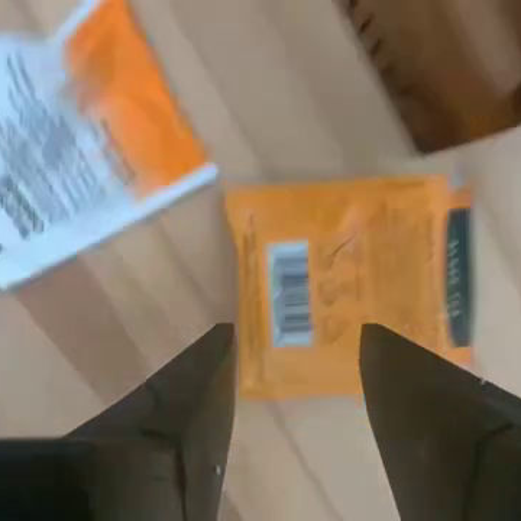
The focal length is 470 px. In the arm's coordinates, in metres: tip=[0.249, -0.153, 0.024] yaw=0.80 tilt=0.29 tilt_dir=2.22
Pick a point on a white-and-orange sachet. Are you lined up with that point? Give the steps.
White-and-orange sachet: at (23, 138)
Going straight down, the gripper lands at: (287, 316)
Offset right in the picture ≈ -0.074 m
Offset up in the picture ≈ 0.052 m
Picture right, in the arm's axes = (cos(yaw), sin(yaw)) = (cos(0.80), sin(0.80)) = (0.697, 0.717)
Picture up, in the arm's axes = (-sin(yaw), cos(yaw)) = (-0.717, 0.697)
Move = offset right × picture right + offset up × picture up = -0.074 × (0.697, 0.717) + 0.052 × (-0.717, 0.697) = (-0.089, -0.017) m
Goal = tip + move = (0.249, -0.153) + (-0.089, -0.017) = (0.160, -0.170) m
Distance to move = √((-0.089)² + (-0.017)²) = 0.091 m
Lined up (within 0.02 m)? 0.091 ≥ 0.02, so no
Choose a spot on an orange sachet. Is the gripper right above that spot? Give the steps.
Orange sachet: at (356, 282)
Going straight down, the gripper lands at: (287, 316)
Offset right in the picture ≈ 0.022 m
Offset up in the picture ≈ 0.010 m
Picture right, in the arm's axes = (cos(yaw), sin(yaw)) = (cos(0.80), sin(0.80)) = (0.697, 0.717)
Picture up, in the arm's axes = (-sin(yaw), cos(yaw)) = (-0.717, 0.697)
Move = offset right × picture right + offset up × picture up = 0.022 × (0.697, 0.717) + 0.010 × (-0.717, 0.697) = (0.008, 0.023) m
Goal = tip + move = (0.249, -0.153) + (0.008, 0.023) = (0.257, -0.130) m
Distance to move = √(0.008² + 0.023²) = 0.024 m
Lined up (within 0.02 m)? 0.024 ≥ 0.02, so no
